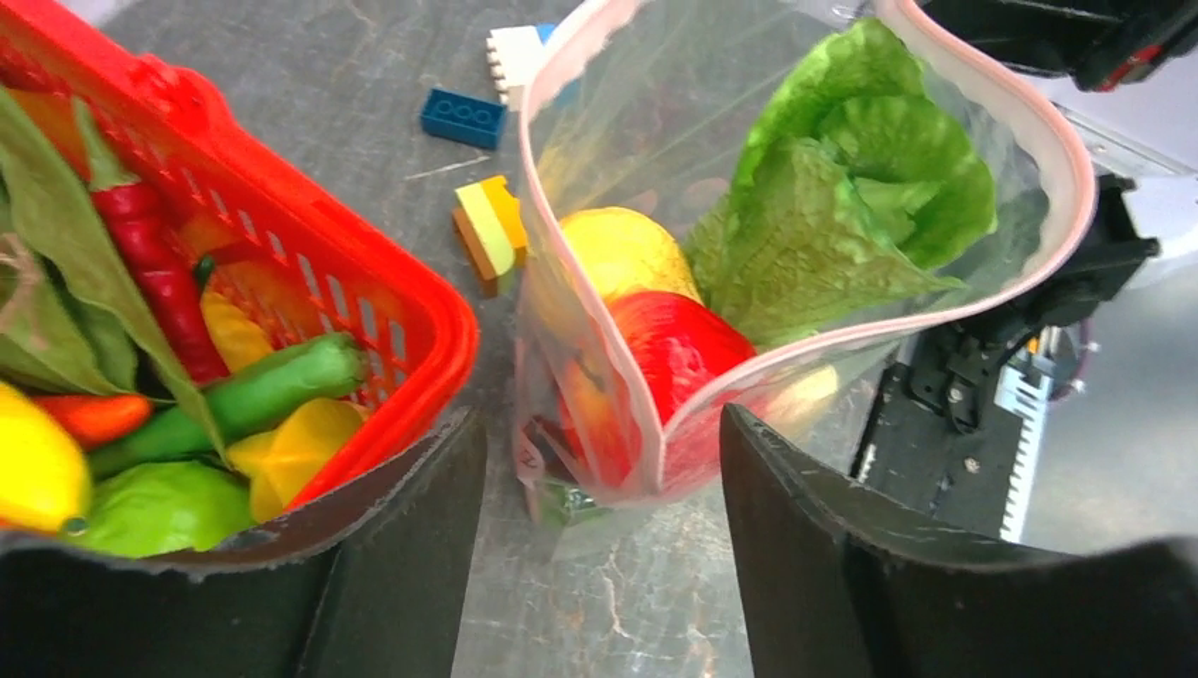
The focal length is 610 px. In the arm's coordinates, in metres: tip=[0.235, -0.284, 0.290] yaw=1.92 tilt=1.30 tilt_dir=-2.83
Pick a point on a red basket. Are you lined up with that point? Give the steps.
Red basket: pixel (318, 276)
Spot straight below the gripper: (600, 416)
Error right in the image ≈ -0.102 m
Error up in the image ≈ 0.077 m
Image right, in the arm's axes = (cos(yaw), sin(yaw)) = (cos(1.92), sin(1.92)) = (-0.342, 0.940)
Image up, in the arm's axes = (-sin(yaw), cos(yaw)) = (-0.940, -0.342)
Move = error right × image right + error up × image up = -0.102 × (-0.342, 0.940) + 0.077 × (-0.940, -0.342) = (-0.037, -0.122) m
Goal = tip + move = (0.235, -0.284) + (-0.037, -0.122) = (0.198, -0.406) m
Distance to move = √((-0.037)² + (-0.122)²) = 0.127 m
Lined up (within 0.02 m)? 0.127 ≥ 0.02, so no
